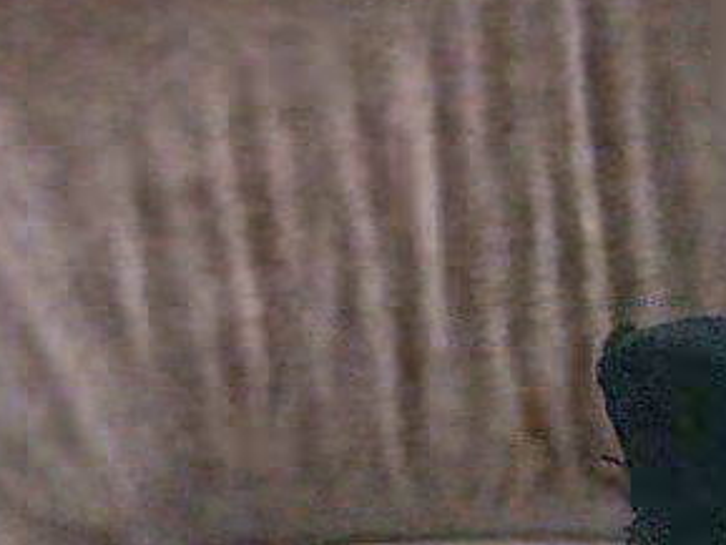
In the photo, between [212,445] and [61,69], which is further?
[212,445]

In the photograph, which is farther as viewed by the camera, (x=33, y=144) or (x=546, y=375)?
(x=546, y=375)

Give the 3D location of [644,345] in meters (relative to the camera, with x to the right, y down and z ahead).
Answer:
(0.027, 0.007, 0.107)

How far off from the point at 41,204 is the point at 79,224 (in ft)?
0.067

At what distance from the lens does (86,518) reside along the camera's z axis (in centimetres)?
50.8

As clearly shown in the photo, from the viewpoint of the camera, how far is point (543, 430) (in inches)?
21.77

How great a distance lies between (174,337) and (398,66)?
17.2 cm

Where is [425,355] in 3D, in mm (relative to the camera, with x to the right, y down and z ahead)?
(30, 42, 531)

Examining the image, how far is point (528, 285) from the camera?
0.524 meters

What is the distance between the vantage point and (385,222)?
509mm

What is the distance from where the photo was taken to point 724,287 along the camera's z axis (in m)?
0.520

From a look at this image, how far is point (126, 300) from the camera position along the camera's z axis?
487 mm

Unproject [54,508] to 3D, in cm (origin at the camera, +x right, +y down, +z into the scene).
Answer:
(-15.4, 11.8, 49.1)

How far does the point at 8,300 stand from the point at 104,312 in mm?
48

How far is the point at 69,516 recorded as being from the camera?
49.9 centimetres

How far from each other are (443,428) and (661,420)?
0.452m

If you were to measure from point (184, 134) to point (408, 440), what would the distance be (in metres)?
0.200

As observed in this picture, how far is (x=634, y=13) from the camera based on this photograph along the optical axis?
0.499 metres

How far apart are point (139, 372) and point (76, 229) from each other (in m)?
0.080

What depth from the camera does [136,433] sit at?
1.674 ft
